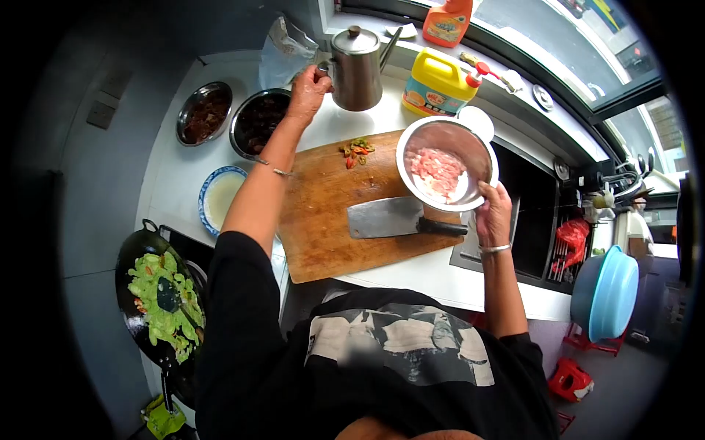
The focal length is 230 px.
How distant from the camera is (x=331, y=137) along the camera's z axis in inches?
21.54

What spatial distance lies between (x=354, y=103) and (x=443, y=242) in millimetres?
389

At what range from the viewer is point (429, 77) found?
363mm

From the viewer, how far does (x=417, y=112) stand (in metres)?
0.510

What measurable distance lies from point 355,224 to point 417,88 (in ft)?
1.154

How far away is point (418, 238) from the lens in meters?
0.521

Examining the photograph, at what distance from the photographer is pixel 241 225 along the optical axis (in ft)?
0.920

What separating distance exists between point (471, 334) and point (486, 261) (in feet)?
0.479

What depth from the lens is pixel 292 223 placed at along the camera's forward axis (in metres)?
0.518

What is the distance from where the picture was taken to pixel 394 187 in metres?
0.524

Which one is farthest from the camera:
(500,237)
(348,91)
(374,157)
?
(374,157)

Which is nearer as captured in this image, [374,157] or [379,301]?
[379,301]

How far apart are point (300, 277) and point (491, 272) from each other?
0.413 meters

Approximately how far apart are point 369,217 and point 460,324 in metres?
0.317

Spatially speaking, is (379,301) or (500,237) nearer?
(500,237)

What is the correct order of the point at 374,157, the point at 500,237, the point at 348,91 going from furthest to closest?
1. the point at 374,157
2. the point at 348,91
3. the point at 500,237

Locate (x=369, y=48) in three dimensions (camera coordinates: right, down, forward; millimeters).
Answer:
(28, -294, 276)

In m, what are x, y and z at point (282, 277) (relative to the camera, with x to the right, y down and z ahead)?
(-0.173, 0.118, 0.539)

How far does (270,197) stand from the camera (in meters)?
0.310

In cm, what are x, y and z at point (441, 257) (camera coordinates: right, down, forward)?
(22.7, 7.1, 53.9)

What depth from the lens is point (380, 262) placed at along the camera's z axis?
52.5cm

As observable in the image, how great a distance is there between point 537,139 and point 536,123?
5.5cm
